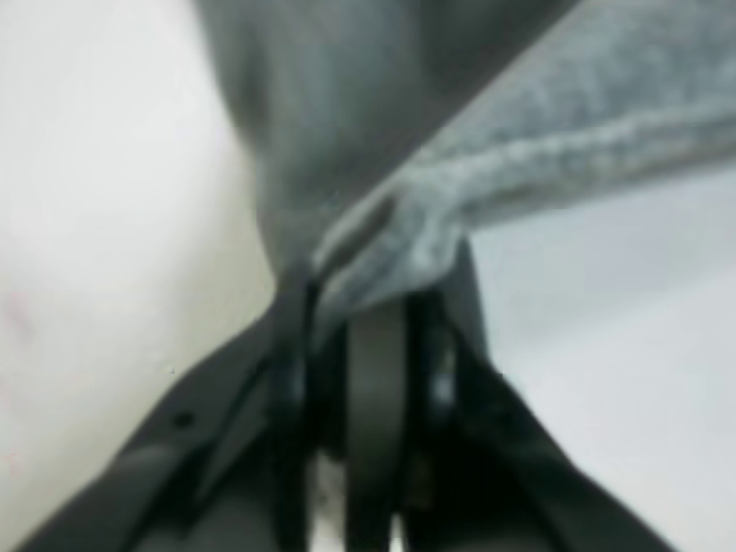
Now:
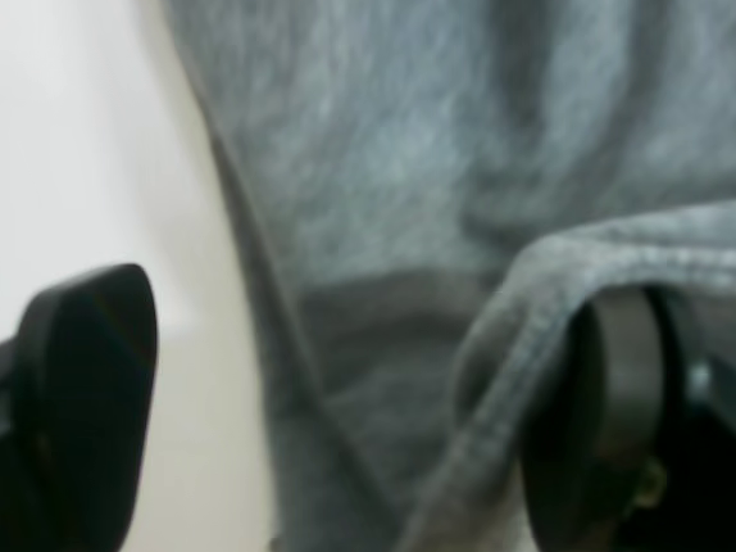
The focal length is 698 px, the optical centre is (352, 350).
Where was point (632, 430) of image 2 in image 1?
on the gripper
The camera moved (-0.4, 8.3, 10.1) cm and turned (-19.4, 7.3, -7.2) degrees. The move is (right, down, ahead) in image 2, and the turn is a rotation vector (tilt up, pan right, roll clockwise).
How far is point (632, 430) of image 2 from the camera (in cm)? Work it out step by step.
Match in image 1: it moves with the camera, so can't triangulate
Depth by eye ≈ 7.7 cm
